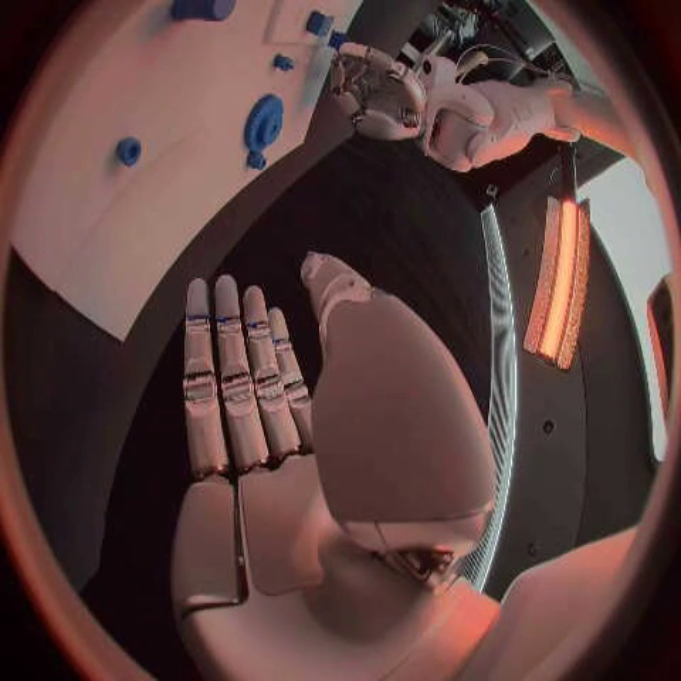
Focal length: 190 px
Range to the spot at (451,186) (m)?

Looks like 1.6 m.

Distance of the spot at (485,253) relative to the spot at (426,223) (m)?

1.0 m

From the camera, how far is the spot at (491,277) (m)?

About 1.4 m from the camera.

Depth reading at the spot at (419,209) (m)?

I'd estimate 1.2 m.

From the camera, how far is the spot at (485,253) (m)?

1.6 m, roughly.

